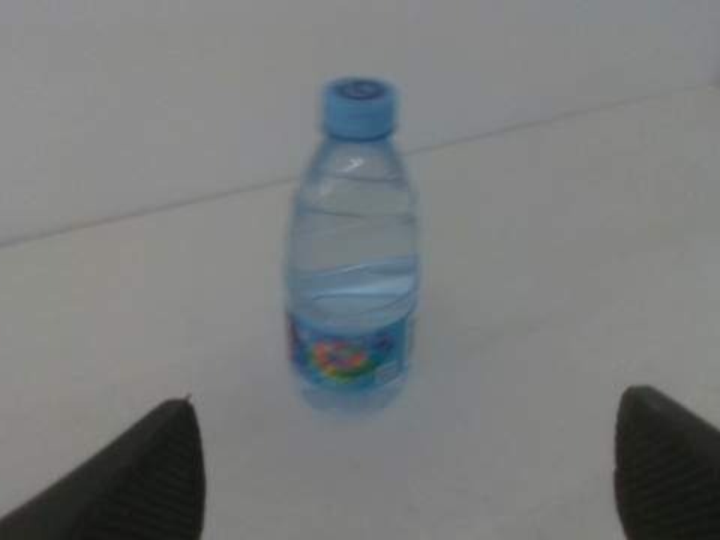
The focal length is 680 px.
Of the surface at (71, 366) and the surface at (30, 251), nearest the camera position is the surface at (71, 366).
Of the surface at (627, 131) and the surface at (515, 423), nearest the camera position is the surface at (515, 423).
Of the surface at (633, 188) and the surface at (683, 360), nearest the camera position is the surface at (683, 360).
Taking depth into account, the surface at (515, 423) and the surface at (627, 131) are 0.40 m apart.
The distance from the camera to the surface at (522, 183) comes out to 0.56 m.
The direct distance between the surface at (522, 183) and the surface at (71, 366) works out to 0.37 m.
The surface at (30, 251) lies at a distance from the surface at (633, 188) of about 0.46 m.
